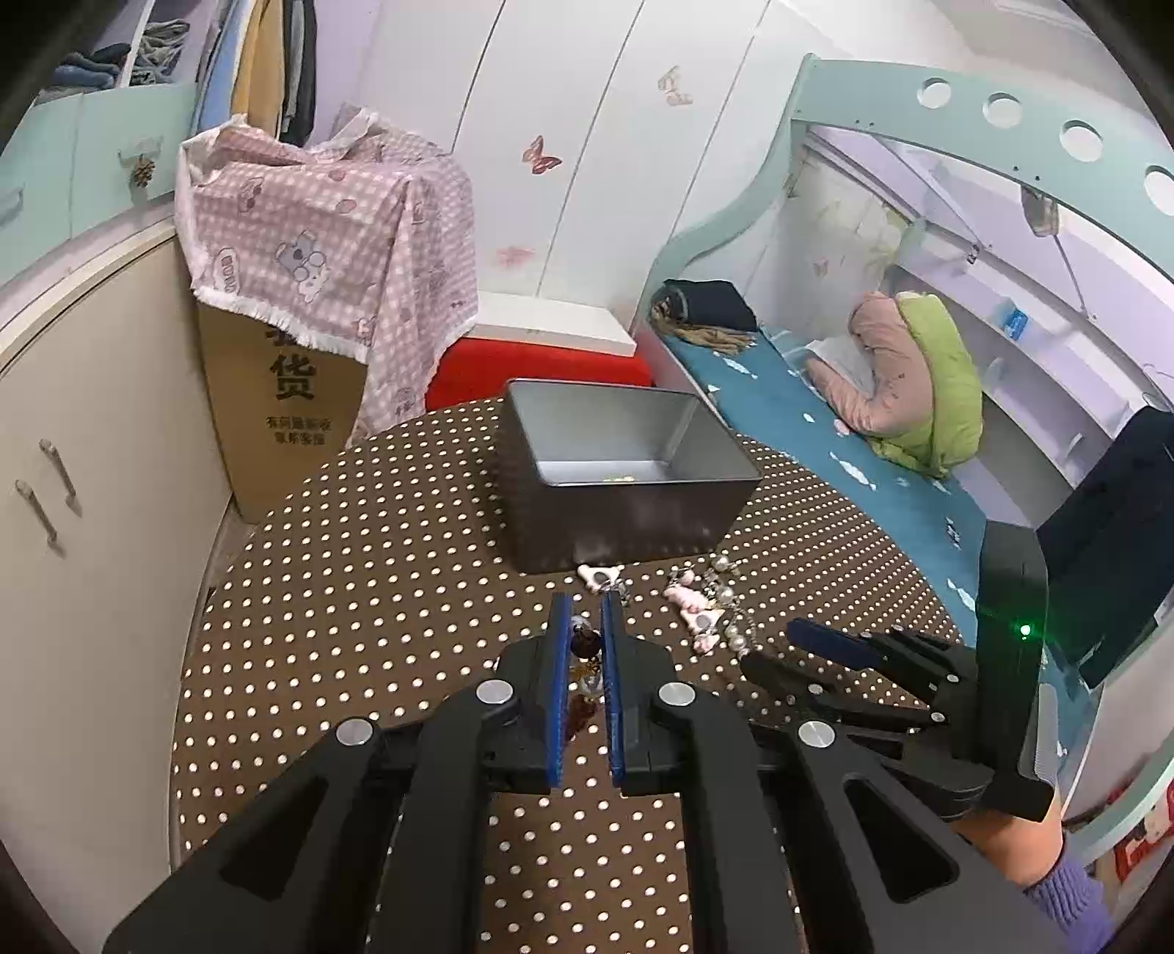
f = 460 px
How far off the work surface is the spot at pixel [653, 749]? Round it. 13 cm
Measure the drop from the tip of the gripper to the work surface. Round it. 9 cm
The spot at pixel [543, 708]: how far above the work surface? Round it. 12 cm
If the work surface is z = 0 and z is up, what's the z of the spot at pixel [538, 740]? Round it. 12 cm
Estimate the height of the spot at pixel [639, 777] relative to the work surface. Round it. 13 cm
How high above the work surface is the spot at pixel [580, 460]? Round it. 0 cm
